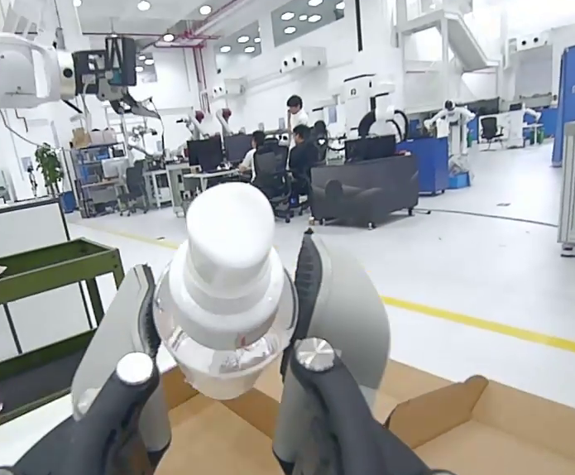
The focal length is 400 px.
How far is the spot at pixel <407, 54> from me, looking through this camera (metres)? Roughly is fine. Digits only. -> 6.9
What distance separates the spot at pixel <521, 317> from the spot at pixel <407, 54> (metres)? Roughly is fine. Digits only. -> 6.0
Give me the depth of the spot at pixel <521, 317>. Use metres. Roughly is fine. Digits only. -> 2.0
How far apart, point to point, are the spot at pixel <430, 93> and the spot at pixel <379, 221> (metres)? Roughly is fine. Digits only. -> 3.6
